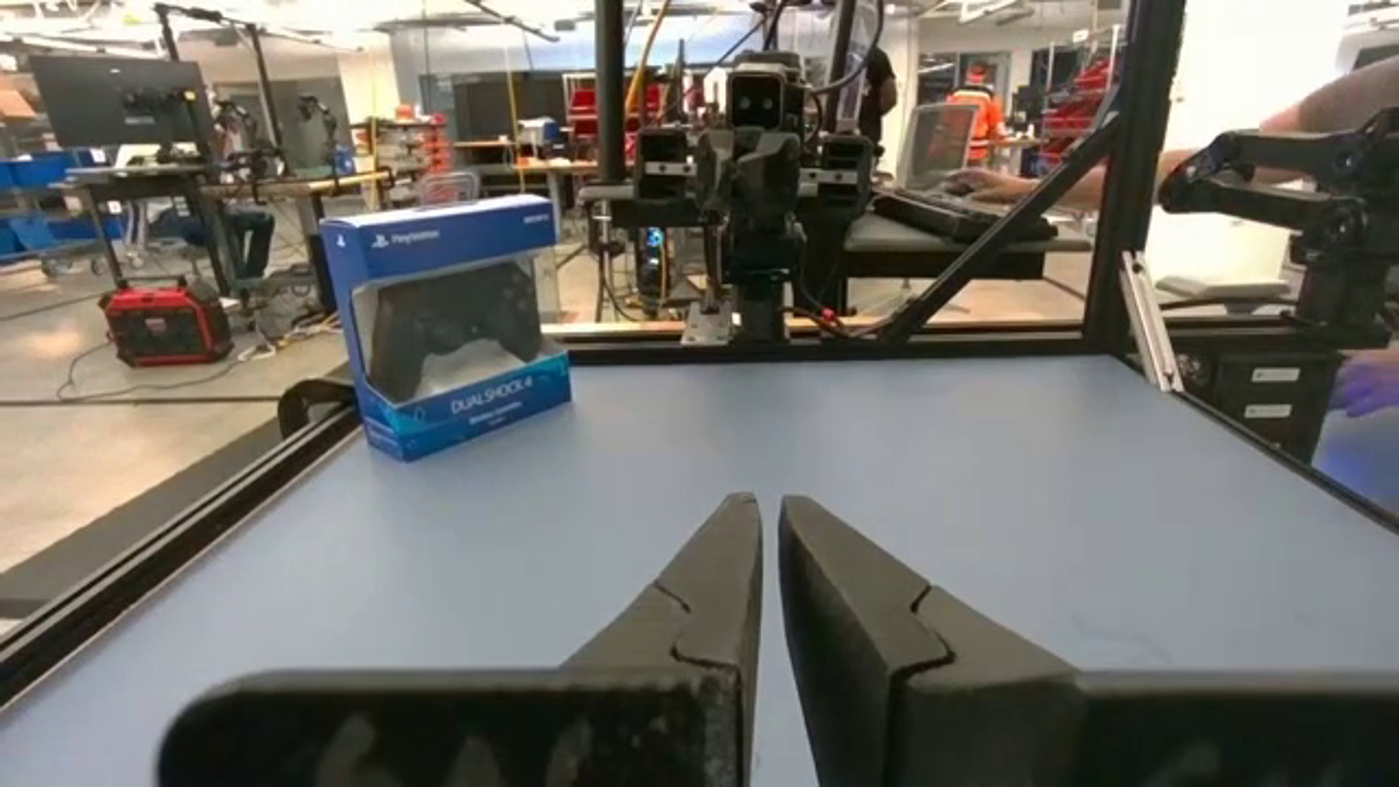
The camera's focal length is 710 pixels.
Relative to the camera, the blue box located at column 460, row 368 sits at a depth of 63.6 cm.
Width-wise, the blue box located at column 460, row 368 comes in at 17.4 cm.
